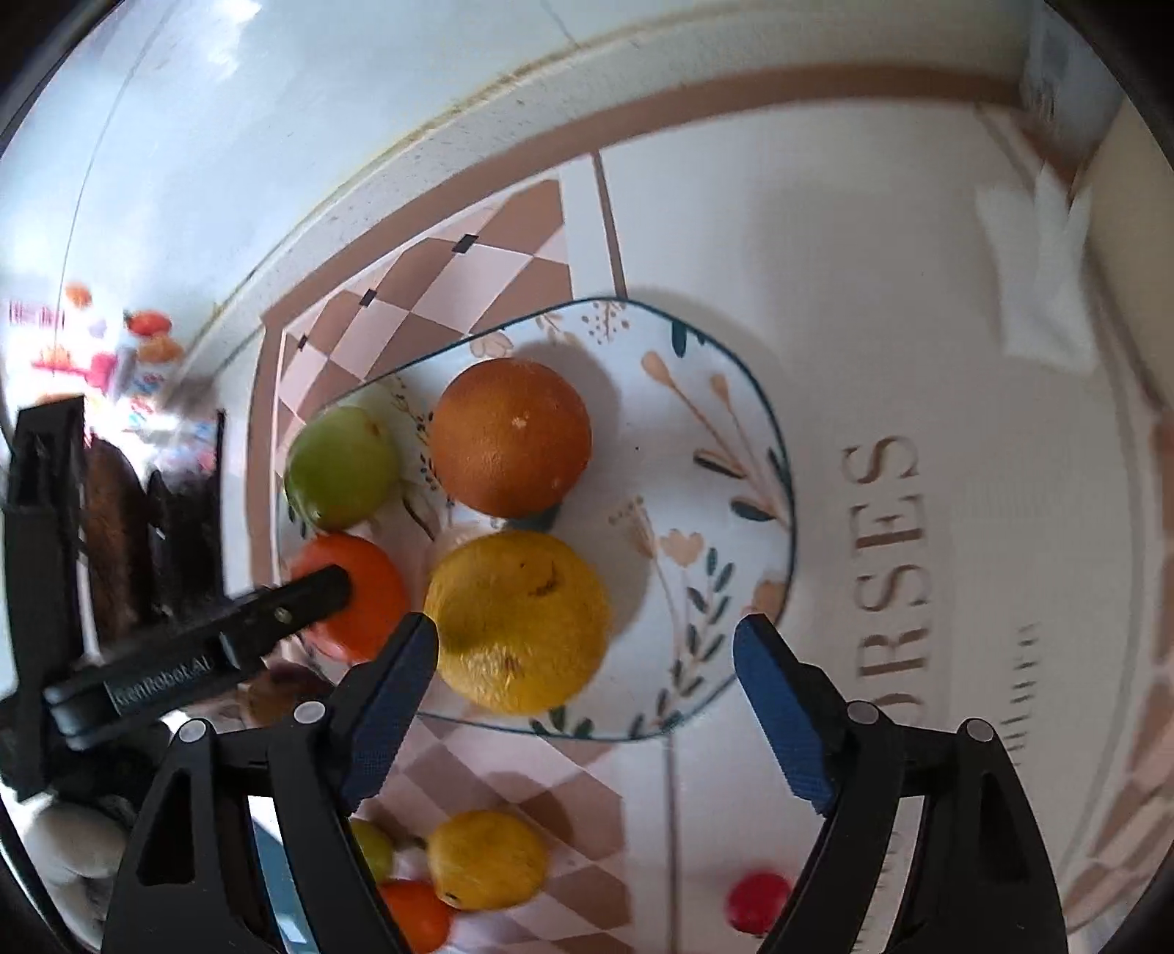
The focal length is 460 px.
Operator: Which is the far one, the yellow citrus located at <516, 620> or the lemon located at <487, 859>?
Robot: The lemon.
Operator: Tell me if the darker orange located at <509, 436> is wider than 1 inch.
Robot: Yes.
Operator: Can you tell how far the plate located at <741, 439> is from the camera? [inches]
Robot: 5.3 inches.
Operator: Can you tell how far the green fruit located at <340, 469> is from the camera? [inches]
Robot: 6.8 inches.
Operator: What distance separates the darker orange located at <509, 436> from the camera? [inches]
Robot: 5.1 inches.
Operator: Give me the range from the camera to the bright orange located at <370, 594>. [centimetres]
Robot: 17.2 centimetres.
